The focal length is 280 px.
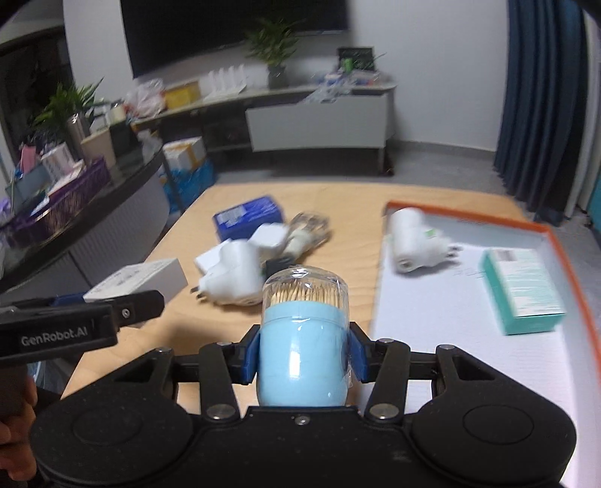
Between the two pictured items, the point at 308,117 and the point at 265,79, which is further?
the point at 265,79

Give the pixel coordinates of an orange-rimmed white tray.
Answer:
(451,338)

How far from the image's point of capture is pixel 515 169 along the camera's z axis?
1028 millimetres

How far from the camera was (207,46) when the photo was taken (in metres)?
1.18

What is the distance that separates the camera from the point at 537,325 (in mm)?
200

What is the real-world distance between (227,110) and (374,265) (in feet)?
4.29

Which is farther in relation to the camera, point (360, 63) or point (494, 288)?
point (360, 63)

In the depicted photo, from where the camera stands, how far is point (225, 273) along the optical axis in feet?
0.84

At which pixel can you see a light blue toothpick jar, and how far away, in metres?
(302,353), 0.104 metres

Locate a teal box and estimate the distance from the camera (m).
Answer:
(522, 289), 0.215 m

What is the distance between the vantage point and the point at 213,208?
450 mm

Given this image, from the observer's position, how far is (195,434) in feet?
0.16

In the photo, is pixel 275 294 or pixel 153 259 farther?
pixel 153 259

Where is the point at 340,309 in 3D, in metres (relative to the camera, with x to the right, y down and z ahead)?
(0.016, 0.020, 0.120)

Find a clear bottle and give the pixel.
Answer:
(308, 229)

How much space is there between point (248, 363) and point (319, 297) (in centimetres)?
4.0

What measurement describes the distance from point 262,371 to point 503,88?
1849 mm

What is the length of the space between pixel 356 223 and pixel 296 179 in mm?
1045

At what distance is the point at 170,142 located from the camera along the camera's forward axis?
52.83 inches

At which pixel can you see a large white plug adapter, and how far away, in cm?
[233, 276], 25.3 cm

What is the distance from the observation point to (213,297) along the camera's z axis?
26.8 cm

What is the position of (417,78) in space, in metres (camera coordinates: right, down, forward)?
(0.634, -1.034, 1.213)
